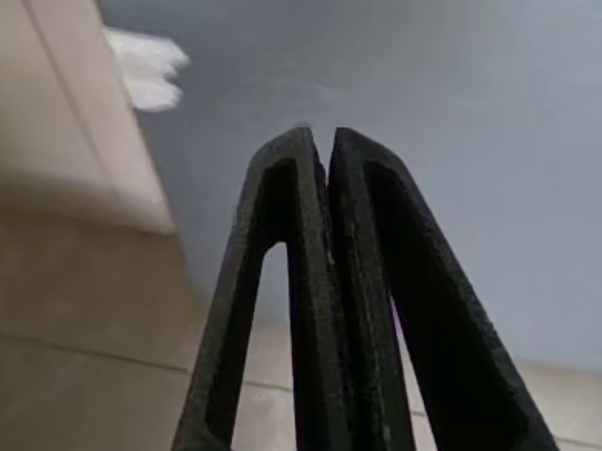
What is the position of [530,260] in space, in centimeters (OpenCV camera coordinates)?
(16.7, 2.3, 74.7)

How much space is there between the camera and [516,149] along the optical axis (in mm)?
560

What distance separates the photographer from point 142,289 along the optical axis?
3.823 feet

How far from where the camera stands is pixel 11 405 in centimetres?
113.8

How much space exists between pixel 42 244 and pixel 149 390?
22.0 centimetres

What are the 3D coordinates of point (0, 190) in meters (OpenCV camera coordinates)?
(-0.340, -0.041, 1.112)

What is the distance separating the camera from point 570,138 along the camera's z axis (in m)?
0.537

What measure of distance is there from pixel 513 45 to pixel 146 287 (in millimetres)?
779

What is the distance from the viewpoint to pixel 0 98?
83.5 cm

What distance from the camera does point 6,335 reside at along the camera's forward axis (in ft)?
3.804

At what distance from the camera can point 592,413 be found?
3.707 feet

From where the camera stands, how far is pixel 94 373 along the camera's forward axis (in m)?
1.145

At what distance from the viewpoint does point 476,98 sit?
0.508 m

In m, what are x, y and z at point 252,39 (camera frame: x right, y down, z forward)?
(-0.024, -0.092, 0.483)
